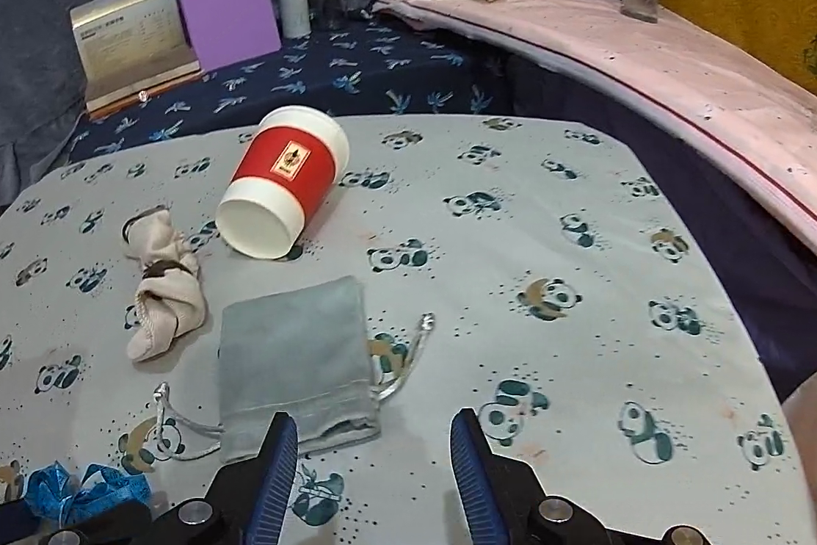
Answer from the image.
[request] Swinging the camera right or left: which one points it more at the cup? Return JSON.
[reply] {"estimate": "left"}
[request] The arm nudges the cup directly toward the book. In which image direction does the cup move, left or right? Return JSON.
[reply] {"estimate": "left"}
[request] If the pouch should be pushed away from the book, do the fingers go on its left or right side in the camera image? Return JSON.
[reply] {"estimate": "left"}
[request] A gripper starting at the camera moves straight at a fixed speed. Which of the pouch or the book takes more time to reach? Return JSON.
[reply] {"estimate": "the book"}
